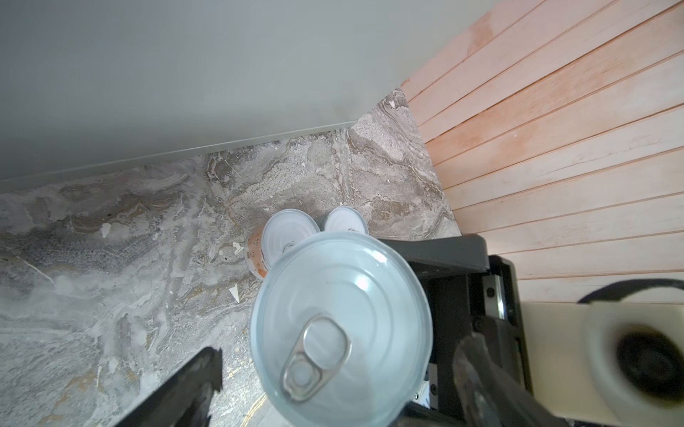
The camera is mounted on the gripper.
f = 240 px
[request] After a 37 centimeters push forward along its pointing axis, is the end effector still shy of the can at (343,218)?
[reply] no
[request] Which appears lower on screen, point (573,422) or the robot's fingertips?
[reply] point (573,422)
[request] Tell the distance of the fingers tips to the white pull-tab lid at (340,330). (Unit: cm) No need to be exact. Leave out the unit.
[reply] 1
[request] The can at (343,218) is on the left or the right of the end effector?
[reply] right
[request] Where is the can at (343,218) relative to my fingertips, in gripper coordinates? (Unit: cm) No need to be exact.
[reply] right by 1 / down by 5 / forward by 22
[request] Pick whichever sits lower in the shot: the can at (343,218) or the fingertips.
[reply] the fingertips
